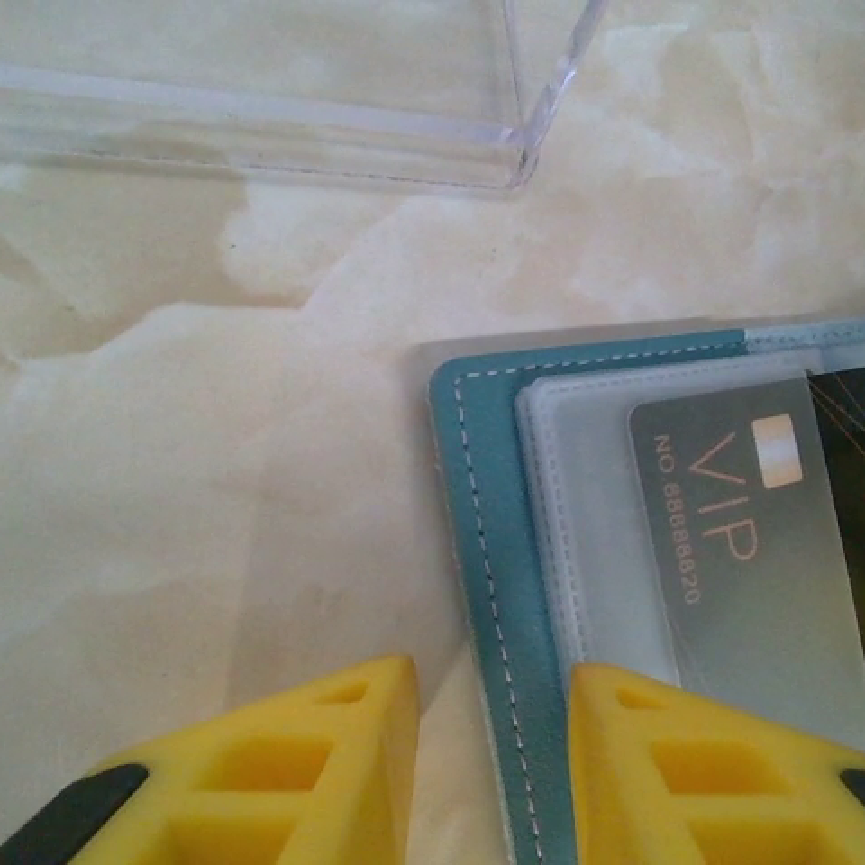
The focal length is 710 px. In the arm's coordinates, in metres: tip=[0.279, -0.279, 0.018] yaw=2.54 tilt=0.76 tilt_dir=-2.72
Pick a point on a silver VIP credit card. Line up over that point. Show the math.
Silver VIP credit card: pixel (734, 543)
Going straight down, the gripper lands at: (486, 694)
Offset right in the image ≈ 0.037 m
Offset up in the image ≈ 0.020 m
Image right, in the arm's axes = (cos(yaw), sin(yaw)) = (cos(2.54), sin(2.54)) = (-0.824, 0.566)
Image up, in the arm's axes = (-sin(yaw), cos(yaw)) = (-0.566, -0.824)
Move = offset right × image right + offset up × image up = 0.037 × (-0.824, 0.566) + 0.020 × (-0.566, -0.824) = (-0.042, 0.004) m
Goal = tip + move = (0.279, -0.279) + (-0.042, 0.004) = (0.237, -0.275) m
Length of the move = √((-0.042)² + 0.004²) = 0.042 m
Lined up already (within 0.02 m)? 0.042 ≥ 0.02, so no
